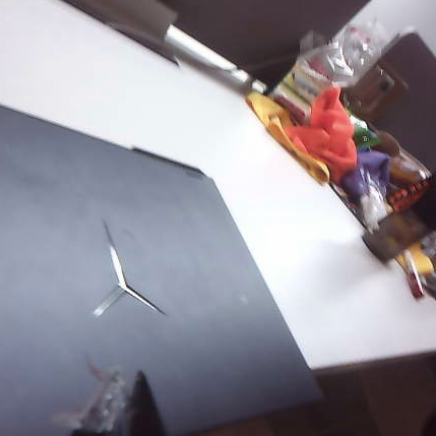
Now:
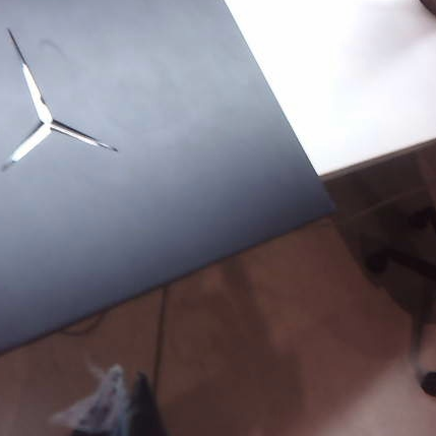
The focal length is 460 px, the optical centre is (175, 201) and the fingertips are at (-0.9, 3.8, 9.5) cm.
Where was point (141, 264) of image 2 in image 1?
[182, 410]
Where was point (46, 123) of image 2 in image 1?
[122, 287]
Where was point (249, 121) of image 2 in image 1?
[255, 310]
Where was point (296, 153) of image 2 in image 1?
[290, 342]
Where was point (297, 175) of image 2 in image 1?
[292, 360]
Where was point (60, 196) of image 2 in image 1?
[129, 343]
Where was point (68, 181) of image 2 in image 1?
[135, 332]
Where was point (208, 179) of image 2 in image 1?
[229, 350]
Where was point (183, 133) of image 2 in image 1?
[211, 311]
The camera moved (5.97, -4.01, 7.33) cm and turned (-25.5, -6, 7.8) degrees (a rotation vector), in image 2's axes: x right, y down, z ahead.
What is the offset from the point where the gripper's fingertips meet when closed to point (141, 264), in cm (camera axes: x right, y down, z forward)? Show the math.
Same point in image 1: (182, 410)
Lens distortion: small
Corrected for the turn = (182, 410) rotated by (25.5, 6, -7.8) degrees = (241, 188)
Parallax in x = 241 - 141 = 100 px
Pixels from centre = 241 - 175 = 66 px
Depth = (focal length * move right - pixels from centre * move ahead) / parallax = (460 * 5.97 - 66 * 7.33) / 100 = (2746.2 - 483.78) / 100 = 2262.42 / 100 = 22.6 cm
Right of the camera = (x - centre x) * depth / focal length = (141 - 175) * 22.6 / 460 = -1.7 cm
Down from the camera = (y - centre y) * depth / focal length = (264 - 201) * 22.6 / 460 = 3.1 cm
Offset = (right, down, depth) - fingertips = (-1.7, 3.1, 22.6) - (-0.9, 3.8, 9.5) = (-0.8, -0.7, 13.1) cm
Is that point where the fingertips would close? no
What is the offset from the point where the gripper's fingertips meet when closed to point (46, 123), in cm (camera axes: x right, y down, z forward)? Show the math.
Same point in image 1: (122, 287)
Lens distortion: small
Corrected for the turn = (122, 287) rotated by (25.5, 6, -7.8) degrees = (169, 82)
Parallax in x = 169 - 46 = 123 px
Pixels from centre = 169 - 175 = -6 px
Depth = (focal length * move right - pixels from centre * move ahead) / parallax = (460 * 5.97 - (-6) * 7.33) / 123 = (2746.2 - (-43.98)) / 123 = 2790.18 / 123 = 22.7 cm
Right of the camera = (x - centre x) * depth / focal length = (46 - 175) * 22.7 / 460 = -6.4 cm
Down from the camera = (y - centre y) * depth / focal length = (123 - 201) * 22.7 / 460 = -3.8 cm
Offset = (right, down, depth) - fingertips = (-6.4, -3.8, 22.7) - (-0.9, 3.8, 9.5) = (-5.5, -7.6, 13.2) cm
Is that point where the fingertips would close? no
